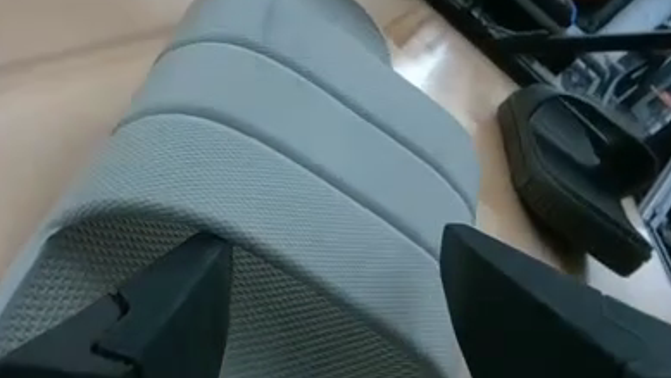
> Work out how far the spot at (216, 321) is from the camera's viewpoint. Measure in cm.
8.9 cm
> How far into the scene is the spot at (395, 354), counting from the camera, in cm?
11.9 cm
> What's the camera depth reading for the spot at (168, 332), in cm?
6.6 cm
